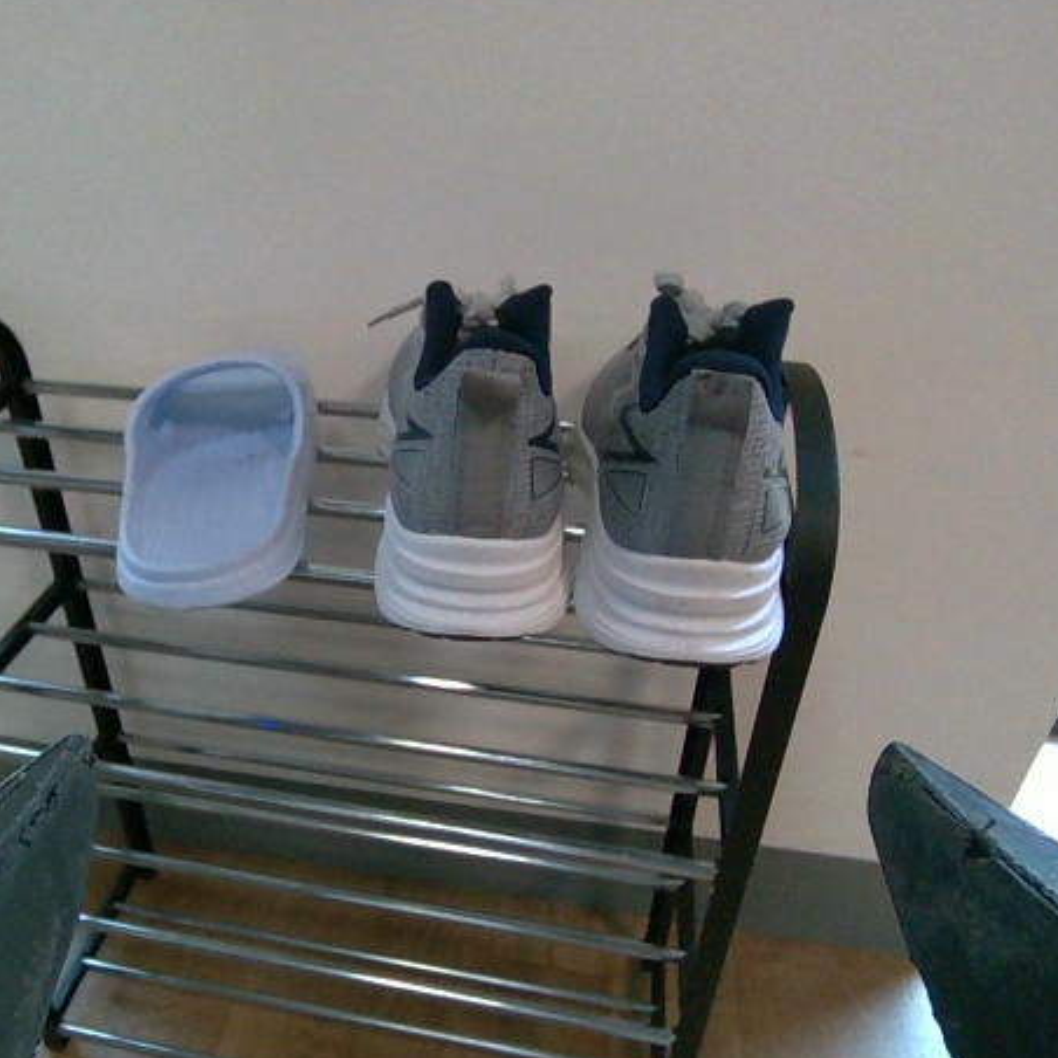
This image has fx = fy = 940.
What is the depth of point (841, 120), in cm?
48.1
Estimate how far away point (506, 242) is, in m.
0.542
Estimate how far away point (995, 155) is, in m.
0.478
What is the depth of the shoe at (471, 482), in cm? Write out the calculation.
Physical size ≈ 14.4 cm
Opposite edges: (471, 296), (471, 635)
Size in the image = 635 - 296 = 339 px
Distance = focal length · physical size / size in the image = 940 · 14.4 / 339 = 39.9 cm
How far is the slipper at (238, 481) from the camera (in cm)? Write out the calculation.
Physical size ≈ 9.2 cm
Opposite edges: (128, 472), (308, 487)
Size in the image = √((308 - 128)² + (487 - 472)²) = 181 px
Distance = focal length · physical size / size in the image = 940 · 9.2 / 181 = 47.8 cm
